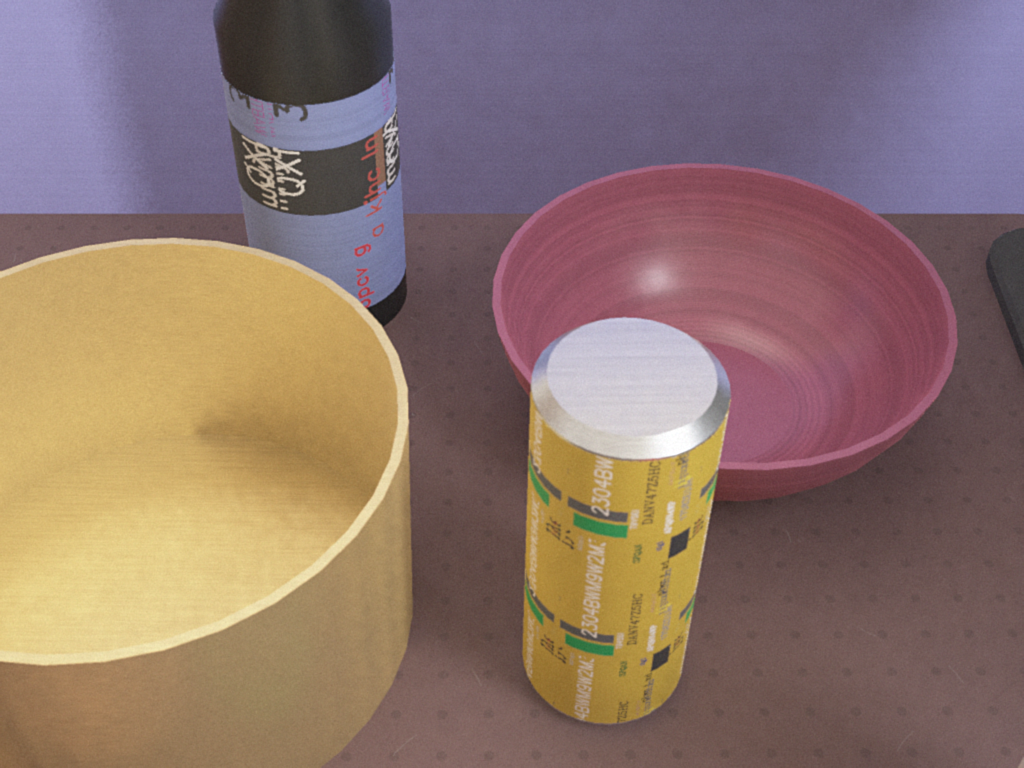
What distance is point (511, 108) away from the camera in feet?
2.709

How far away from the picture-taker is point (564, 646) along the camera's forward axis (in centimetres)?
40.2

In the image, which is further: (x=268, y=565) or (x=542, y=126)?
(x=542, y=126)

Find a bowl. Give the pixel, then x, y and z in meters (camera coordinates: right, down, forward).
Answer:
[756, 295], at (0.102, -0.037, 0.558)

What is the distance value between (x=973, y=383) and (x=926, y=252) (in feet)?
0.277

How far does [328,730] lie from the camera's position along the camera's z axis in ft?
1.336

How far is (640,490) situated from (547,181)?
0.544 metres

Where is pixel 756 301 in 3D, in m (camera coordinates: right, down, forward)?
(0.102, -0.035, 0.558)

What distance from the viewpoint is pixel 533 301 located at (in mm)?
525

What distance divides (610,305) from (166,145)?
0.405m

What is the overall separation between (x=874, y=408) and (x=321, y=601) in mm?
241

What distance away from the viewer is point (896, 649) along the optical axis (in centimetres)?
45.1

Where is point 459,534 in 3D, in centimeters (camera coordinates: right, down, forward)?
(-1.9, 5.5, 48.4)

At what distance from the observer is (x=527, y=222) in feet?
1.712

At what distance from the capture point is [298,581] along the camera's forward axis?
0.351 meters

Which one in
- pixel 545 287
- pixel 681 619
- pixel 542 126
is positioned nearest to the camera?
pixel 681 619

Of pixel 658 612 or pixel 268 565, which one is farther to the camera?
pixel 268 565

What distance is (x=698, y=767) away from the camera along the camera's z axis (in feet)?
1.374
